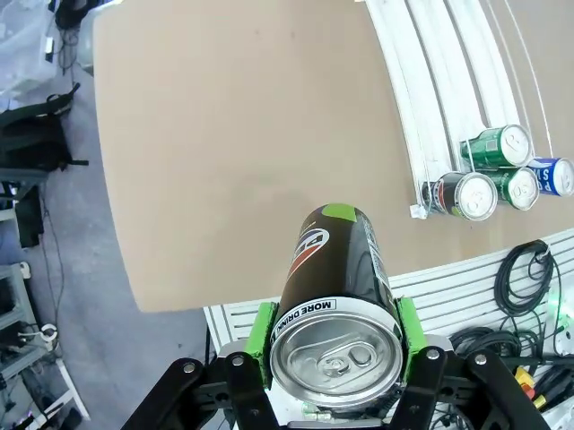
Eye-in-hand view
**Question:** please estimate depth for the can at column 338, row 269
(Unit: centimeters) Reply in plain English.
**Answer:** The can at column 338, row 269 sits 13.3 cm from the camera.

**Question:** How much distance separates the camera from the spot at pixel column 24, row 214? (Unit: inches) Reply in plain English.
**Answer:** In camera coordinates, the spot at pixel column 24, row 214 has a depth of 59.0 in.

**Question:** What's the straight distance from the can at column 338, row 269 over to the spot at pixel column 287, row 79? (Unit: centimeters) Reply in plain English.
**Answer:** Between the can at column 338, row 269 and the spot at pixel column 287, row 79, the distance is 40.9 cm.

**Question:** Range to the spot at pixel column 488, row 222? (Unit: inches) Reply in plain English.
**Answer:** The distance between the lens and the spot at pixel column 488, row 222 is 18.4 in.

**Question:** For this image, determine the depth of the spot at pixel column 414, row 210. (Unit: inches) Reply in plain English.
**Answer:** Measured from the camera, the spot at pixel column 414, row 210 is 18.5 in away.

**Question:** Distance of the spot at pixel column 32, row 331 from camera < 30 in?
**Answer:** No.

